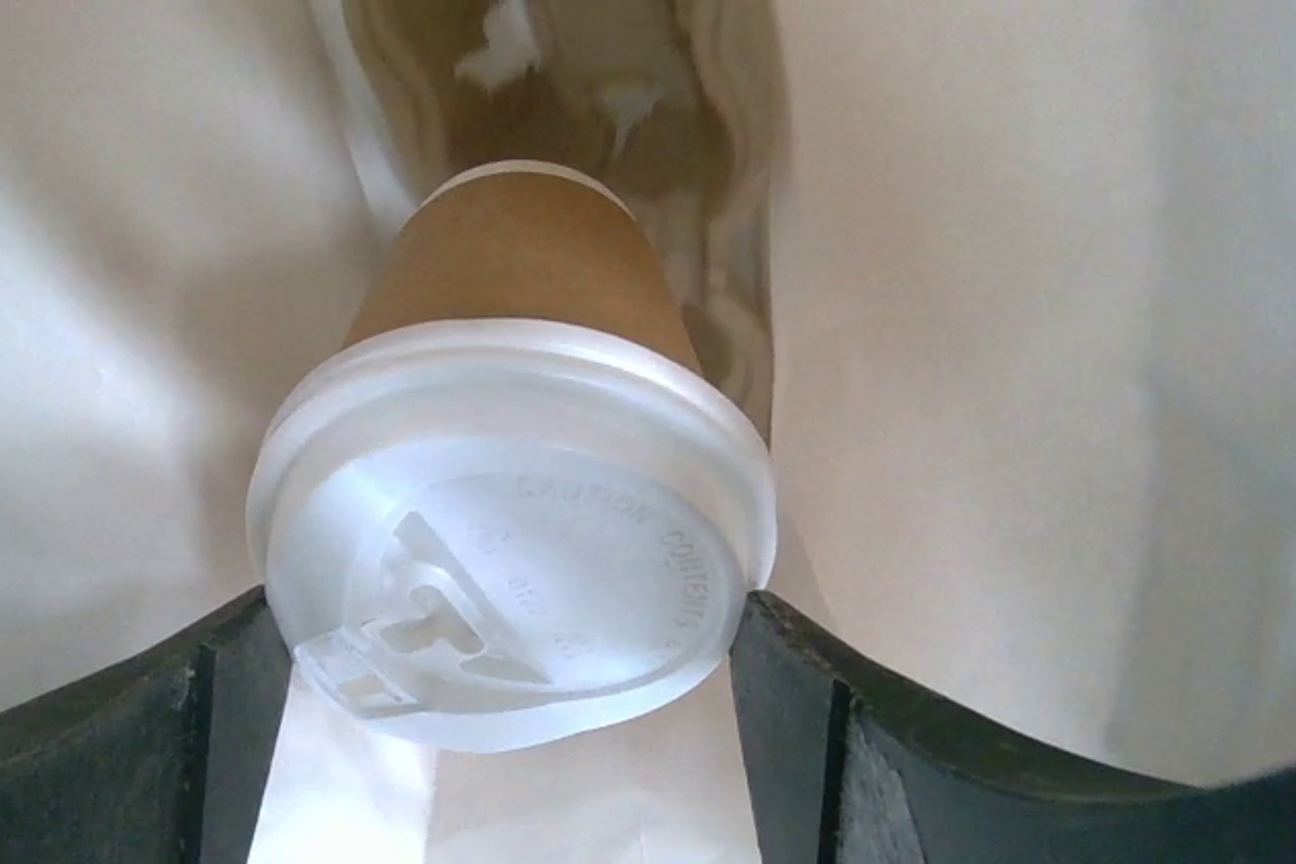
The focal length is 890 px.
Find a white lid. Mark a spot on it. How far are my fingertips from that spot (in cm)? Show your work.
Where the fingertips would meet: at (509, 605), depth ≈ 14.9 cm
White lid: at (514, 516), depth ≈ 12.7 cm
Forward = object depth - fingertip depth = 12.7 - 14.9 = -2.2 cm
Right of the fingertips ≈ 0.2 cm
Down from the fingertips ≈ -1.5 cm
Straight-line distance = √(forward² + right² + down²) = √((-2.2)² + 0.2² + (-1.5)²) = 2.7 cm
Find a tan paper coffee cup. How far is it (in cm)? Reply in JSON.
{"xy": [521, 244], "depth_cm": 15.8}
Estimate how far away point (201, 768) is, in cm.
10.7
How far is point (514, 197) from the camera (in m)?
0.183
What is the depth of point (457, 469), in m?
0.122
